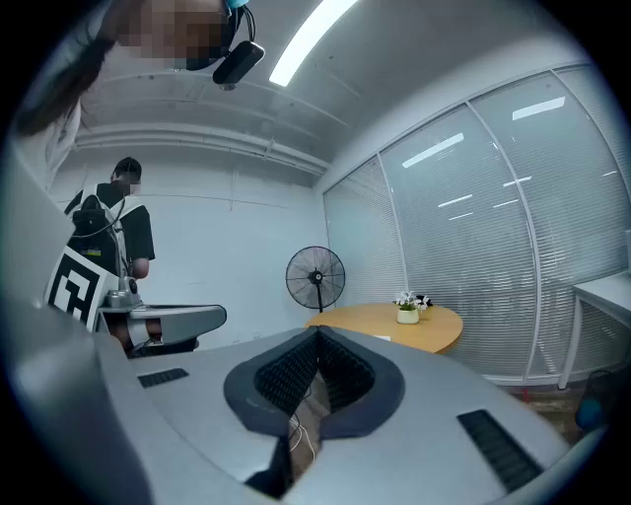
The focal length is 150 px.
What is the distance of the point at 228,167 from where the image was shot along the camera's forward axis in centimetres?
182.9

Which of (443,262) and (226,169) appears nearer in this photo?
(443,262)

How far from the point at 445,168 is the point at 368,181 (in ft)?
2.852

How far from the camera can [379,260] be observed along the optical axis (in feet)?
5.082

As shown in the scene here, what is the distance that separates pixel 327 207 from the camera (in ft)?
7.506

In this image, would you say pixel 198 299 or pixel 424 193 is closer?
pixel 424 193

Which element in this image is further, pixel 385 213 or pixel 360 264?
pixel 360 264

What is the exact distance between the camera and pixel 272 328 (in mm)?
1779

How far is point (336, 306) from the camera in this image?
206.5 centimetres

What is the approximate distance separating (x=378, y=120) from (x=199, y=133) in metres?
2.200

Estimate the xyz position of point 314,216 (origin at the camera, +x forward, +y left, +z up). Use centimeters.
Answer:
(246.3, 5.1, 58.2)

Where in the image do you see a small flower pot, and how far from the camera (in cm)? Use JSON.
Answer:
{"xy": [409, 310], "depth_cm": 72.5}

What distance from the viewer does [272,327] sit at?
178.1 centimetres

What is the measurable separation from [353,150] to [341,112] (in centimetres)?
77.8

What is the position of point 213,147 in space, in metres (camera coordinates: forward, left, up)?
(1.436, 1.316, 1.318)

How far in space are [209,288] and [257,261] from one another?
67.6 centimetres

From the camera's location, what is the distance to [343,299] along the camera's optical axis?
1962 millimetres

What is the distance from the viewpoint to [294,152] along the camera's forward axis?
1.861 meters

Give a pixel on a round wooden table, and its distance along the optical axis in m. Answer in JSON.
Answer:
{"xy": [434, 324], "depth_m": 0.623}
